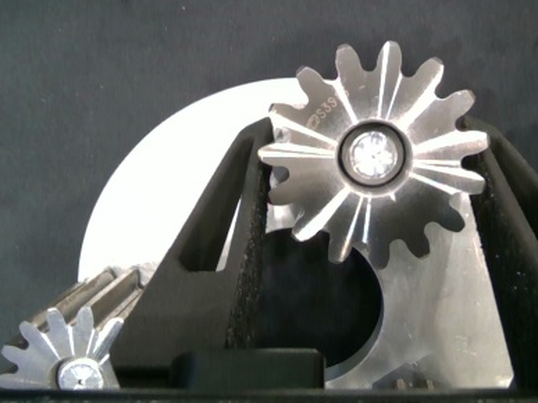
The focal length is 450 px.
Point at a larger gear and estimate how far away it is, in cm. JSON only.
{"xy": [370, 147], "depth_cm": 10.0}
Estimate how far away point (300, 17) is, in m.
0.134
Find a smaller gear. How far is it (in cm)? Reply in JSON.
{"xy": [61, 362], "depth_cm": 11.1}
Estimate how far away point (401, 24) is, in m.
0.133
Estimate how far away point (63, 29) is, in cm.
13.6
